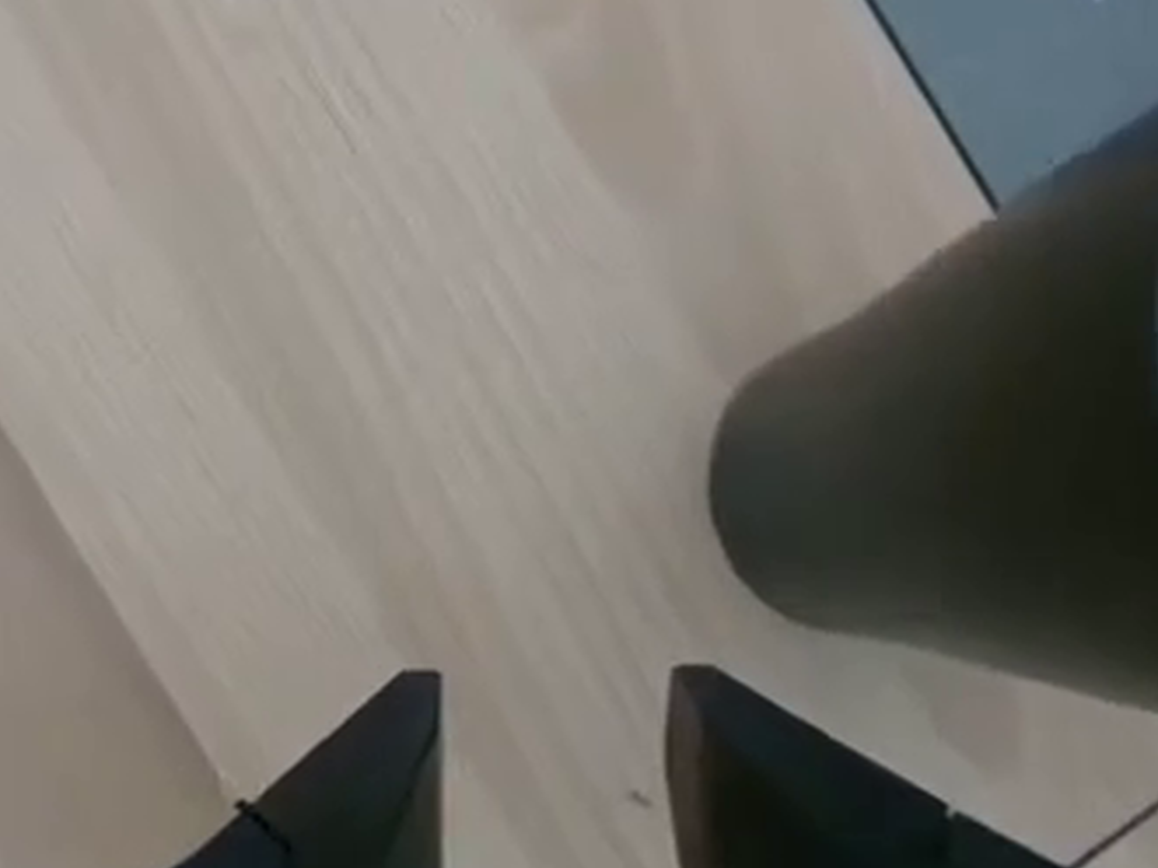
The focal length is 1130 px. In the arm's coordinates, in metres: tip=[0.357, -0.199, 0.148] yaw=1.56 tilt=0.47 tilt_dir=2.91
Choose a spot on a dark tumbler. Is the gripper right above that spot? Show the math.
Dark tumbler: pixel (1142, 474)
Spot straight below the gripper: (434, 672)
Error right in the picture ≈ 0.050 m
Error up in the picture ≈ 0.022 m
Picture right, in the arm's axes = (cos(yaw), sin(yaw)) = (cos(1.56), sin(1.56)) = (0.011, 1.000)
Picture up, in the arm's axes = (-sin(yaw), cos(yaw)) = (-1.000, 0.011)
Move = error right × picture right + error up × picture up = 0.050 × (0.011, 1.000) + 0.022 × (-1.000, 0.011) = (-0.021, 0.050) m
Target = tip + move = (0.357, -0.199) + (-0.021, 0.050) = (0.336, -0.149) m
Length of the move = √((-0.021)² + 0.050²) = 0.054 m
Lined up (within 0.02 m)? 0.054 ≥ 0.02, so no
